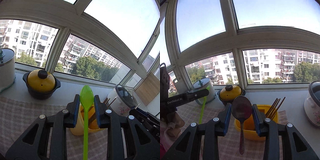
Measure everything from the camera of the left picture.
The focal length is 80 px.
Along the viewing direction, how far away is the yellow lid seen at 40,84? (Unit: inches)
around 11.7 inches

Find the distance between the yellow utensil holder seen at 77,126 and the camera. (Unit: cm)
around 23.3 centimeters

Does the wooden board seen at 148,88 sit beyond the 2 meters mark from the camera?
nope

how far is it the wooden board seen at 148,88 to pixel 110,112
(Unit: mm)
around 1589 millimeters

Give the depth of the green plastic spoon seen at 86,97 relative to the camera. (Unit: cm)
around 12.1 centimeters

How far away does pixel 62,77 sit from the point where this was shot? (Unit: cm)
around 54.2 centimeters

